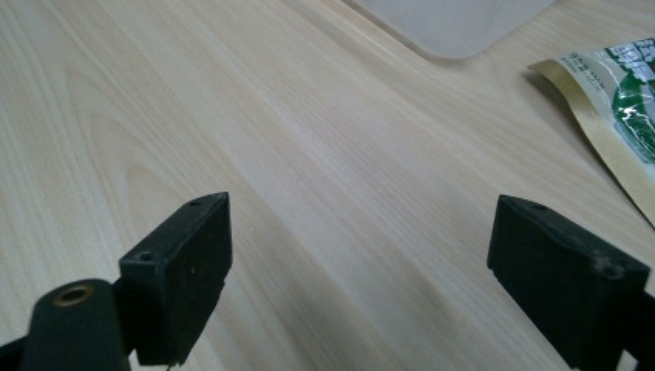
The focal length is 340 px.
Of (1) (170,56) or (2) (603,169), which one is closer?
(2) (603,169)

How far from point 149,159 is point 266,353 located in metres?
0.103

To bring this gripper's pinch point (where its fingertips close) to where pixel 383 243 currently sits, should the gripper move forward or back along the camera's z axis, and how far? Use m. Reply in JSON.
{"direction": "forward", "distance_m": 0.022}

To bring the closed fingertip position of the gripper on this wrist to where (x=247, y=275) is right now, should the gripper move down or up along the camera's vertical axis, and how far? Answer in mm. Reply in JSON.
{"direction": "down", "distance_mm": 26}

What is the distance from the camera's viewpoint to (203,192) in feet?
0.486

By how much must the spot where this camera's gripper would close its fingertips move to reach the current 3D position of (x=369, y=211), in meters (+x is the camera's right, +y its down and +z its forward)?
(0.009, 0.002, 0.030)

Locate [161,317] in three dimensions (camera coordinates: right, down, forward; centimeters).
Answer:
(-3.1, 2.5, 6.3)

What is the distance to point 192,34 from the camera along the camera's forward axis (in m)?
0.202

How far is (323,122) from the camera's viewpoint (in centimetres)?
16.6

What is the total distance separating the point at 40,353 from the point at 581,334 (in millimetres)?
93

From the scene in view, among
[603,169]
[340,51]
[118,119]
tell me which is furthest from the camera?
[340,51]

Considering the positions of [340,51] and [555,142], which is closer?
[555,142]

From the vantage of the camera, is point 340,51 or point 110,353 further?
point 340,51

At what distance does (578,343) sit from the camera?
67mm

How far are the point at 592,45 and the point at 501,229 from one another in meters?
0.173

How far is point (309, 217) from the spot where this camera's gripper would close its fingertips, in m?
0.033

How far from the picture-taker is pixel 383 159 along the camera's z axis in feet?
0.506

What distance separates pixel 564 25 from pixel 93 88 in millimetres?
274

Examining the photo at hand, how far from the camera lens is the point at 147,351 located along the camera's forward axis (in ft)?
0.217

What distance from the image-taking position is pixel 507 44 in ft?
0.631

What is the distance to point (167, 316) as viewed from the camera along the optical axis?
0.209 feet

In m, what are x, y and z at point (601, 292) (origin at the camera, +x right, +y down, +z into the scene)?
(0.051, 0.020, 0.061)

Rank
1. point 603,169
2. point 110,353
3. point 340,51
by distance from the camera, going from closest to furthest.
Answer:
point 110,353 < point 603,169 < point 340,51

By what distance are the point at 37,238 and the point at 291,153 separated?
11.2 cm

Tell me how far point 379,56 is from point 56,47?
192mm

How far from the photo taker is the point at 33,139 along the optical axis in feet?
0.542

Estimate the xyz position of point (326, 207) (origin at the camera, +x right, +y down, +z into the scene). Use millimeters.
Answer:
(0, 9, 143)
